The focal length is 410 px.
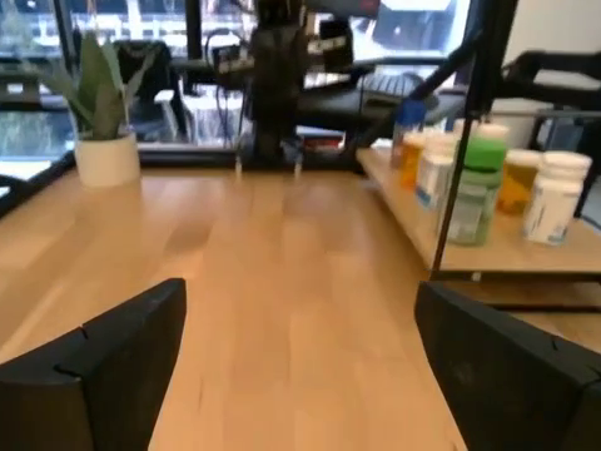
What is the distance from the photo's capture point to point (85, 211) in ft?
1.866

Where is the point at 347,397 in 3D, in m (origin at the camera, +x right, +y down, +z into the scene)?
(0.032, 0.120, 0.284)

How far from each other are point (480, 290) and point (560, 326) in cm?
7.2

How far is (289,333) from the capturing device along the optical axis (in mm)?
344

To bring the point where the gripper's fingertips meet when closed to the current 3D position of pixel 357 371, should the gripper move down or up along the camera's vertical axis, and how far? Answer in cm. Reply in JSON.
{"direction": "down", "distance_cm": 9.0}

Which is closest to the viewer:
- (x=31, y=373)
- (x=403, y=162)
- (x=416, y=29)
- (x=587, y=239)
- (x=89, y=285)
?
(x=31, y=373)

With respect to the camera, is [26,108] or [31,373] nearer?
[31,373]

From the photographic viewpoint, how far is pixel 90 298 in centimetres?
37.1

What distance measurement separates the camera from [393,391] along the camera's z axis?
11.52 inches

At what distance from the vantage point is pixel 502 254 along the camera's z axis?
0.402 m

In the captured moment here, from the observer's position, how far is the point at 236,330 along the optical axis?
344mm

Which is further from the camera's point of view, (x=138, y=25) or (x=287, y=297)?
(x=138, y=25)

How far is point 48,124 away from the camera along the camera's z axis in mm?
2327

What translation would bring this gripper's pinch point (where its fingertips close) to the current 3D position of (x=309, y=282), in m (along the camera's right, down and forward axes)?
(0.008, 0.039, 0.314)

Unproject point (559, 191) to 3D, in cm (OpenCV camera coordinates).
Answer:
(24.4, -3.2, 40.3)

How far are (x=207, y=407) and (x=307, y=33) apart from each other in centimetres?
50.4

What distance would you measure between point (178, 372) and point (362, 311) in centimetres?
17.5

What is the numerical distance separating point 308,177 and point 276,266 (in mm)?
349

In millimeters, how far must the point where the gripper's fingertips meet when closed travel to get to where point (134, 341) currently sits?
49

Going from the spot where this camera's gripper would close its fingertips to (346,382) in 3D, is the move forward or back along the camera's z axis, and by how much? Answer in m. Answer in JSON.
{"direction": "forward", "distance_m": 0.187}

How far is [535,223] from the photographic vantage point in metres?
0.434

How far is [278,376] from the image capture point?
298 mm

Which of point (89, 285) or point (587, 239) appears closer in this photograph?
point (89, 285)

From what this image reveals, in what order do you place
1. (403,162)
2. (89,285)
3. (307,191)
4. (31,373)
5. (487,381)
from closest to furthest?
(31,373) < (487,381) < (89,285) < (403,162) < (307,191)

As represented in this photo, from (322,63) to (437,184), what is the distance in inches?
9.24

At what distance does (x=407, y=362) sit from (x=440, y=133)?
0.280m

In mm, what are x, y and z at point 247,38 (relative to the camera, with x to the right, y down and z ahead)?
(-81, -280, 602)
